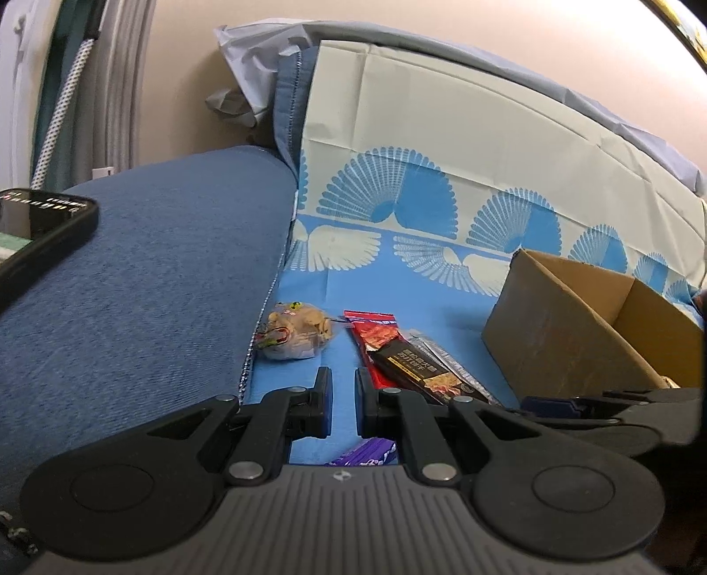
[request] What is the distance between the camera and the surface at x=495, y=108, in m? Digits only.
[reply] 0.558
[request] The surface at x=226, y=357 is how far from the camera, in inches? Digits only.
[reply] 6.9
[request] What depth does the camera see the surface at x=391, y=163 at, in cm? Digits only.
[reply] 57.7
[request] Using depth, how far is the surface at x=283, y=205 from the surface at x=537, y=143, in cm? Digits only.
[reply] 58.0
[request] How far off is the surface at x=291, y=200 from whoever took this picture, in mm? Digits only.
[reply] 492
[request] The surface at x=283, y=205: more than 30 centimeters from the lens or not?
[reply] yes
